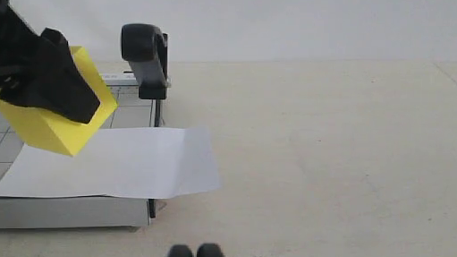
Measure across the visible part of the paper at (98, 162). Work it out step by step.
Actual size: about 18.0 cm
Endpoints: (14, 162), (215, 162)
Apparent size = 215 - 14 = 201 px
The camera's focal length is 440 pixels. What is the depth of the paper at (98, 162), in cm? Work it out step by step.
Distance from the camera = focal length * actual size / apparent size = 440 * 18.0 / 201 = 39.4 cm
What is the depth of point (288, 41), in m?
0.657
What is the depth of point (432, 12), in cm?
63.1
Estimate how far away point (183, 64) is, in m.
0.666
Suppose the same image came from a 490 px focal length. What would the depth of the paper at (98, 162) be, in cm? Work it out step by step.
Distance from the camera = focal length * actual size / apparent size = 490 * 18.0 / 201 = 43.9 cm
